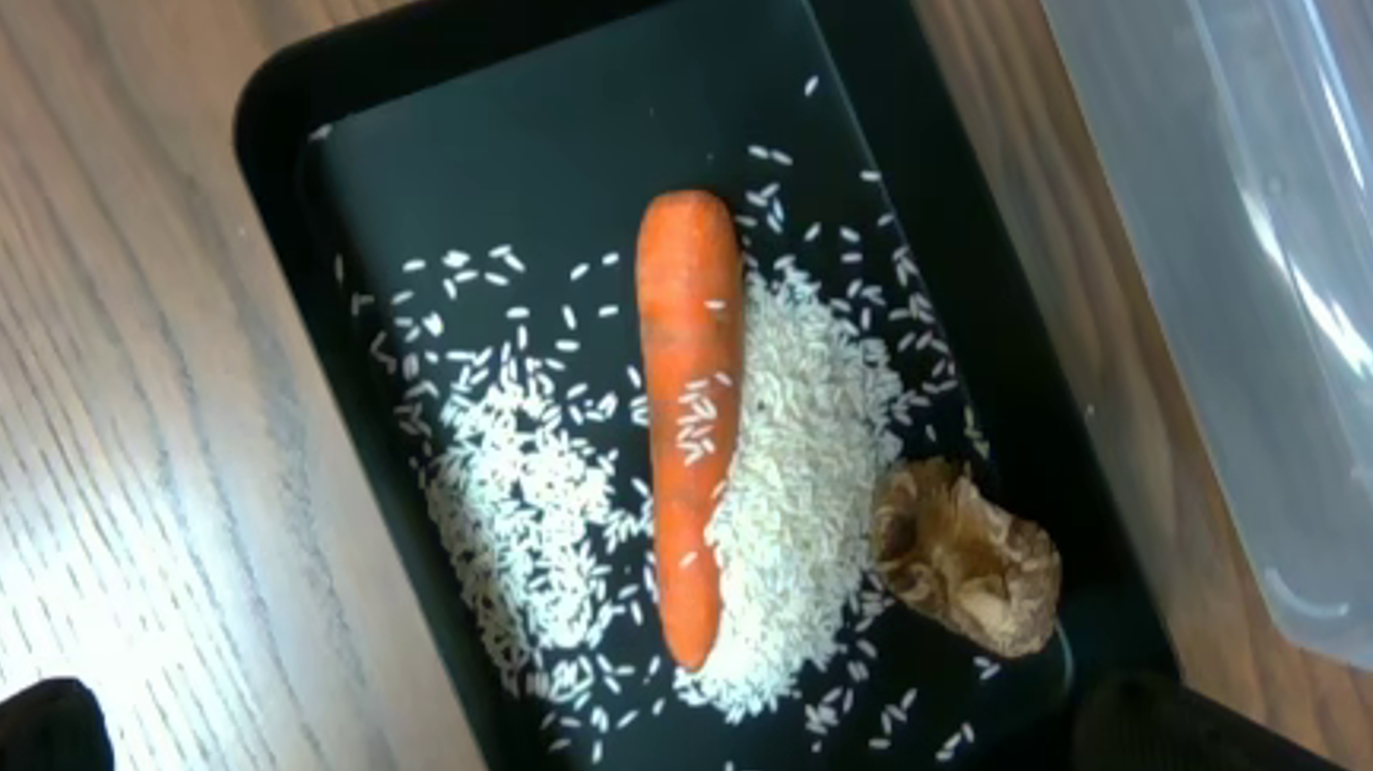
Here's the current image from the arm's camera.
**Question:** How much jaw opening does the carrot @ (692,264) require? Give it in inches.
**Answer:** 1.0

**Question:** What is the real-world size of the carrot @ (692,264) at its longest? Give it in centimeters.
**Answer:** 13.7

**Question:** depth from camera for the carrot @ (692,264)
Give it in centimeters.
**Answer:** 29.0

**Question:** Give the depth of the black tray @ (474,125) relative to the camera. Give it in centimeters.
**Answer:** 30.8

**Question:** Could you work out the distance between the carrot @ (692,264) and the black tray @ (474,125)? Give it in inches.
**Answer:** 3.1

